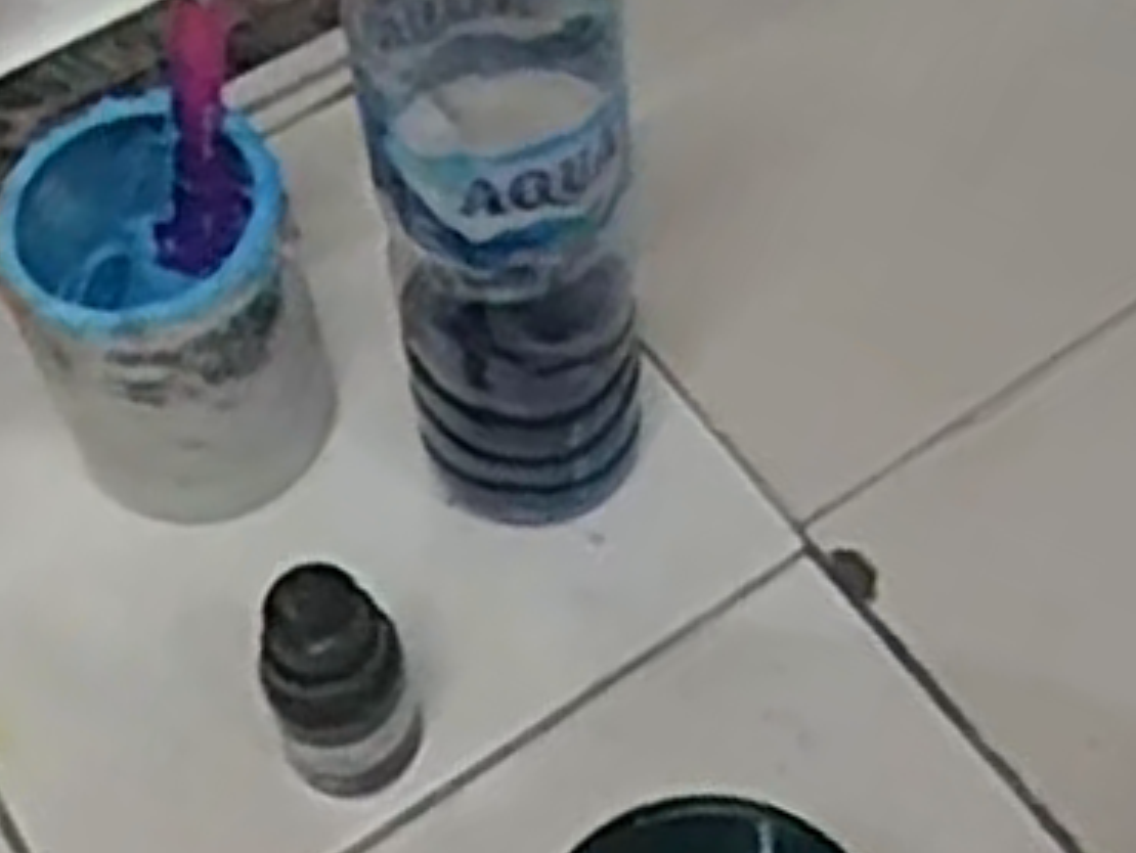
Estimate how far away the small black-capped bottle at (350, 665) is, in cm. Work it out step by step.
Endpoints: (296, 563), (374, 793)
Real size ≈ 8.3 cm
Size in the image = √((374 - 296)² + (793 - 563)²) = 243 px
Focal length ≈ 2100 px
Distance = focal length × real size / size in the image = 2100 × 8.3 / 243 = 71.7 cm
